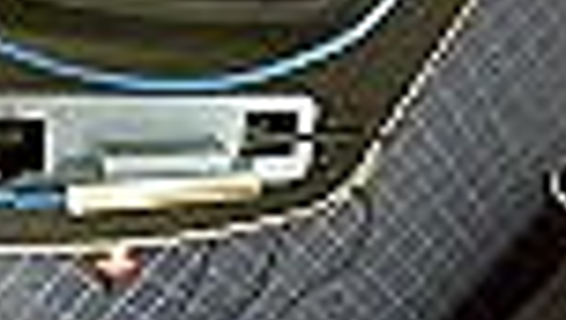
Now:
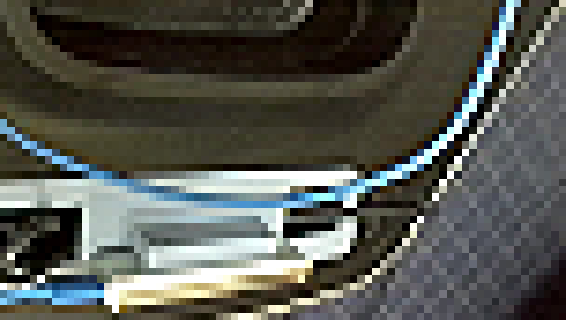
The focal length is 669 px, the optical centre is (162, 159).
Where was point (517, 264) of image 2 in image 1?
[492, 221]
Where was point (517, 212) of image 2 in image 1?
[492, 170]
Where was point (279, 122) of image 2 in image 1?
[234, 46]
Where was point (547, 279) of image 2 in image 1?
[522, 236]
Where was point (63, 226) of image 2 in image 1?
[27, 138]
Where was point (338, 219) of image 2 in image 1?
[293, 144]
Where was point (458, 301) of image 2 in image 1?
[435, 257]
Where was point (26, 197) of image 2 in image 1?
out of view
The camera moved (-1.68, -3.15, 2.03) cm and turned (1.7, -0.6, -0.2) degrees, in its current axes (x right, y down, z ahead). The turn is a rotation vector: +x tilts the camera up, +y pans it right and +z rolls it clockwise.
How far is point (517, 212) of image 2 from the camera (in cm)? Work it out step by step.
Match in image 1: (492, 170)
Lens distortion: small
With the camera's turn undone = (492, 170) rotated by (-1.7, 0.6, 0.2) degrees = (501, 191)
Disparity in y = 191 - 212 = -21 px
Pixels from centre = 191 - 159 = 32 px
Depth = (focal length * move down - pixels from centre * move ahead) / disparity = (669 * (-3.15) - 32 * 2.03) / (-21) = (-2107.35 - 64.96) / (-21) = -2172.31 / (-21) = 103.4 cm
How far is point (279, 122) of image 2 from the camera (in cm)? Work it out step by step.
Match in image 1: (234, 46)
Lens distortion: small
With the camera's turn undone = (234, 46) rotated by (-1.7, 0.6, 0.2) degrees = (241, 66)
Disparity in y = 66 - 122 = -56 px
Pixels from centre = 66 - 159 = -93 px
Depth = (focal length * move down - pixels from centre * move ahead) / disparity = (669 * (-3.15) - (-93) * 2.03) / (-56) = (-2107.35 - (-188.79)) / (-56) = -1918.56 / (-56) = 34.3 cm
